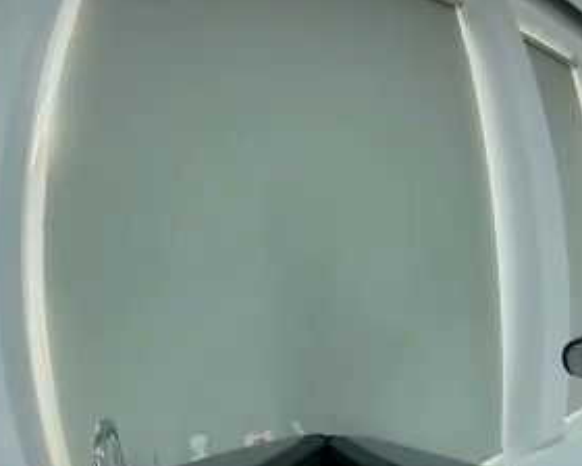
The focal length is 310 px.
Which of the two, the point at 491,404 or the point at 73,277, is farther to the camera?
the point at 491,404

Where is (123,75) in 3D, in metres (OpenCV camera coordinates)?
(-0.507, -0.480, 0.882)

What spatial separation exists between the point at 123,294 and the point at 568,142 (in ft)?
6.927

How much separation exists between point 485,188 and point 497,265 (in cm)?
31.6

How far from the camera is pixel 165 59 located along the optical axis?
0.917 meters

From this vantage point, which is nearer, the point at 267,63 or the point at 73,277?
the point at 73,277

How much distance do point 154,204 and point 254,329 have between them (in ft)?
1.422

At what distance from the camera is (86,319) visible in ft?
2.447

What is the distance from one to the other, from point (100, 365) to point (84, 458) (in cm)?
28.2

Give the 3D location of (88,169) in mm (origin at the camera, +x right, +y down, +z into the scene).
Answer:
(-560, -186, 816)

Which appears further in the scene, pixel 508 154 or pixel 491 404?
pixel 508 154

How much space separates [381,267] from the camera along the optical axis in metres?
0.952

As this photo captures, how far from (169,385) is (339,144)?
86.7cm

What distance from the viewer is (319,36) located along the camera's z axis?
1054mm

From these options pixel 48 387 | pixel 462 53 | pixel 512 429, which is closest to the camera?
pixel 48 387

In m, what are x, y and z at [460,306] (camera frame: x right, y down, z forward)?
(0.605, 0.255, 0.997)

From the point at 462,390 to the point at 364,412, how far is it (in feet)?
1.343

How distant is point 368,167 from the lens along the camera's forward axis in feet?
3.289

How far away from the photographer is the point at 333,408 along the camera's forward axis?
0.836m

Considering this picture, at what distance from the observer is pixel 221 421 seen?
765mm

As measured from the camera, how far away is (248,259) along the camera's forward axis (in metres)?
0.866

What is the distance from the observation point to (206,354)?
79.4 centimetres

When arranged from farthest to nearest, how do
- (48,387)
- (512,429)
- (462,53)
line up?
1. (462,53)
2. (512,429)
3. (48,387)
